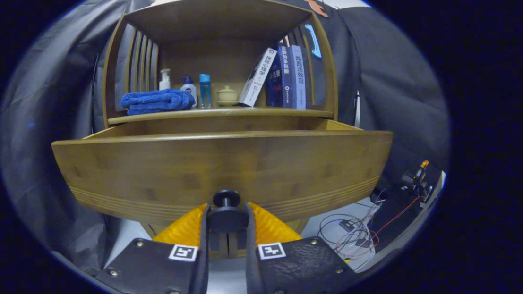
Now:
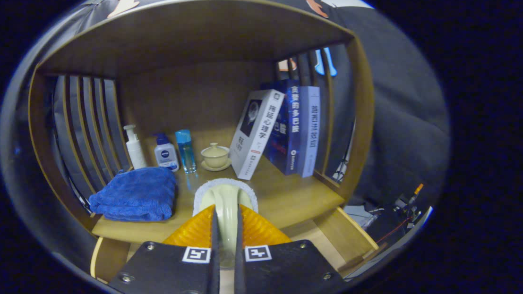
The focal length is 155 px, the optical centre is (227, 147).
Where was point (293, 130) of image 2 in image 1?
[285, 71]
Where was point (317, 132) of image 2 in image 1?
[302, 73]
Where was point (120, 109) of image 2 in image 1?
[158, 62]
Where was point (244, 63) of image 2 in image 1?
[254, 41]
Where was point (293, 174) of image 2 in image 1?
[288, 107]
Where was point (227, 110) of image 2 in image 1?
[239, 70]
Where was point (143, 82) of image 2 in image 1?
[180, 48]
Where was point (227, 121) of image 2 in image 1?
[239, 77]
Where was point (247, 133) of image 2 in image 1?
[252, 77]
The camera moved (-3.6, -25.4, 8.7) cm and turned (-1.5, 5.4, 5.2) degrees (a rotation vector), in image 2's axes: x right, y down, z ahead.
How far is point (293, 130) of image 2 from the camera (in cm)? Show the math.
Match in image 1: (285, 71)
Lens distortion: too large to triangulate
Depth ≈ 33.5 cm
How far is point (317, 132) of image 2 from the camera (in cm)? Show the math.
Match in image 1: (302, 73)
Lens distortion: too large to triangulate
Depth ≈ 31.5 cm
